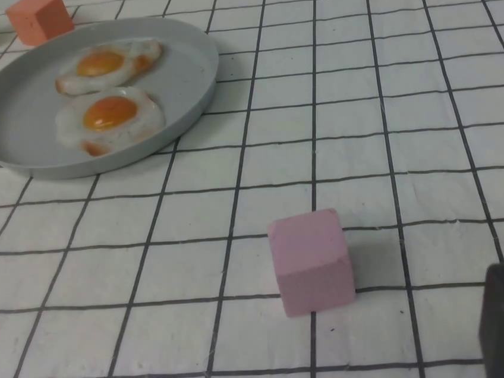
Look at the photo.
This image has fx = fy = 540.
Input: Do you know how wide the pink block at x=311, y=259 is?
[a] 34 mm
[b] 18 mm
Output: a
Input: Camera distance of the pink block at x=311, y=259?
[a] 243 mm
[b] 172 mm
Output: a
